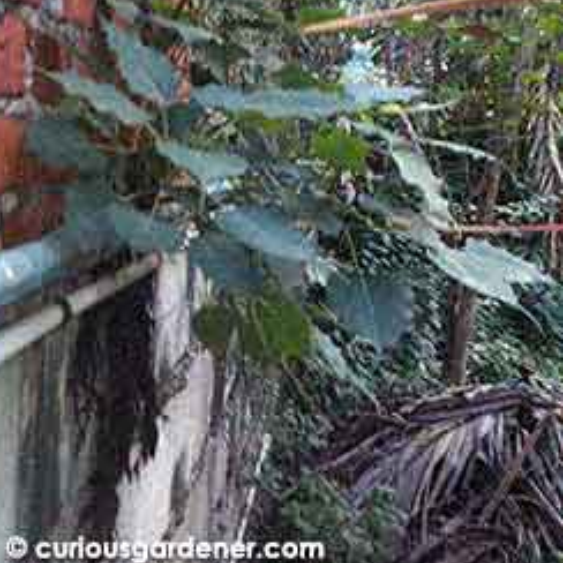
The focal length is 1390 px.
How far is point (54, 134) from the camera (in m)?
1.219
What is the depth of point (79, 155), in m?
1.229
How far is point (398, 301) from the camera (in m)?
1.370
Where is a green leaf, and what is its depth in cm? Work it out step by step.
Pixel: (485, 268)
Opposite edges: (430, 250), (545, 282)
Size in pixels = √((545 - 430)² + (282 - 250)²) = 119 px
Real size ≈ 11.5 cm
Distance = focal length × real size / size in pixels = 1390 × 11.5 / 119 = 134.3 cm
